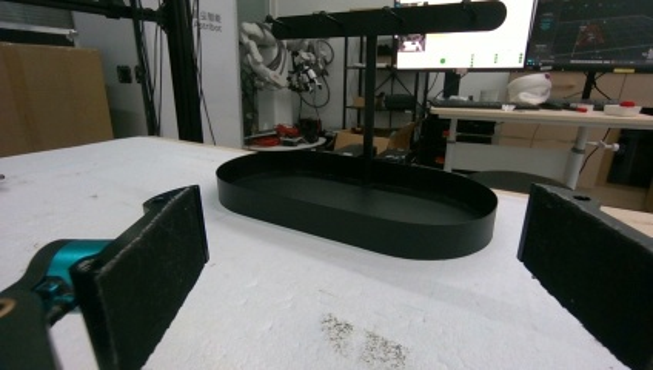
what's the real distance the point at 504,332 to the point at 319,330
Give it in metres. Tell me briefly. approx 0.101 m
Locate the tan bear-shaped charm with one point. The camera can't see the tan bear-shaped charm from here.
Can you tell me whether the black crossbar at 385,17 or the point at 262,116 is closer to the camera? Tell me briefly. The black crossbar at 385,17, I think.
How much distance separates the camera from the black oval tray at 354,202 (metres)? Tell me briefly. 0.362 m, roughly.
